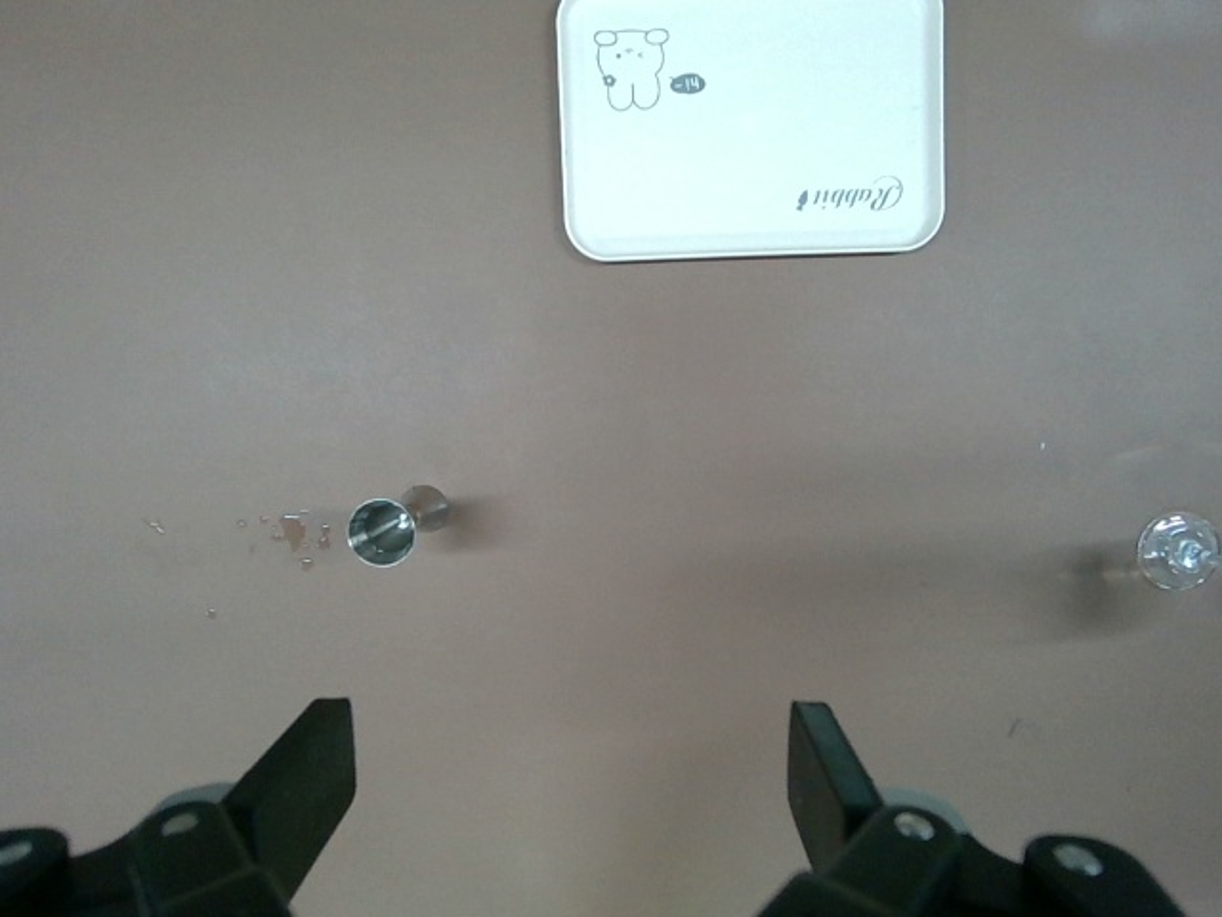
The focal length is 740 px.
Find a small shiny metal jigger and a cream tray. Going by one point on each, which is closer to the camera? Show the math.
Small shiny metal jigger: at (386, 530), depth ≈ 51.6 cm
Cream tray: at (753, 237), depth ≈ 60.2 cm
Depths: 51.6 < 60.2
Closer: small shiny metal jigger
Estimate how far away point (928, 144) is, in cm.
59.7
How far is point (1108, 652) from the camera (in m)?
0.641
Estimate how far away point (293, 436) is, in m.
0.617
